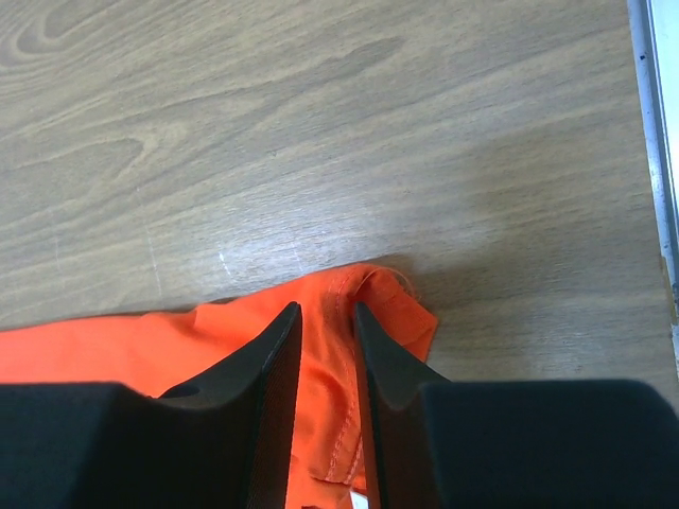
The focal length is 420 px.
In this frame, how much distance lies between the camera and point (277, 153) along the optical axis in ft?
0.602

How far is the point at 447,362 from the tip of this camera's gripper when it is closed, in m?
0.055

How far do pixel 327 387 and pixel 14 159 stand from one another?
0.233m

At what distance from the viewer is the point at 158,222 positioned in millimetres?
213

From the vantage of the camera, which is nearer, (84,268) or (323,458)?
(323,458)

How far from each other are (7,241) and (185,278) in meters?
0.141

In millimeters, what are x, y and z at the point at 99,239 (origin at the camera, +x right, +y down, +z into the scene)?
(-134, -10, 230)

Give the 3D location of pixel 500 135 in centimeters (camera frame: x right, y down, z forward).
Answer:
(5.7, -4.4, 15.0)

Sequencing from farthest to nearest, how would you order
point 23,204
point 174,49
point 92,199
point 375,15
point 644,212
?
1. point 23,204
2. point 92,199
3. point 174,49
4. point 375,15
5. point 644,212

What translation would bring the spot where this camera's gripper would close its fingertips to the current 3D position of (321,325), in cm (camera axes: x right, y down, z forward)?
(-0.3, 0.8, 1.8)

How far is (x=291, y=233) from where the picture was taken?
0.607 ft

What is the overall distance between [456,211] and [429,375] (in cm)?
8.9

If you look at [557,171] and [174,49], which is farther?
[174,49]

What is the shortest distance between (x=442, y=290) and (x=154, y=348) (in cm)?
14.6

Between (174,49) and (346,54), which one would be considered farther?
(174,49)

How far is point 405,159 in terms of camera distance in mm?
163

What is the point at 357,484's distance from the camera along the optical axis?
17.7 centimetres

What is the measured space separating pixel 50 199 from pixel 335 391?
0.657ft

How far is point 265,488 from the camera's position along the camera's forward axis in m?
0.086

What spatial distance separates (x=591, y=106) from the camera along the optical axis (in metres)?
0.139

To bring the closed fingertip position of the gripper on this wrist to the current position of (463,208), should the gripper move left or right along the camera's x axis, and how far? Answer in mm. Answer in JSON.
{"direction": "right", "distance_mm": 51}

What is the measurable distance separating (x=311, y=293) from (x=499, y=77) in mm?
107

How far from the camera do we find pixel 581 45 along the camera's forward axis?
5.41 inches

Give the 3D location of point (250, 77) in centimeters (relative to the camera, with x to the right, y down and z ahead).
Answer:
(-4.0, -7.9, 18.4)

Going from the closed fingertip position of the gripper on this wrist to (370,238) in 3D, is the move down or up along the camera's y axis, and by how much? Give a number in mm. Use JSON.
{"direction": "up", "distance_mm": 27}

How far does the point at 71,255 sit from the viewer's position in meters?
0.240

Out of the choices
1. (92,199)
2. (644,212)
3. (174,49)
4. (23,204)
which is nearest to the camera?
(644,212)
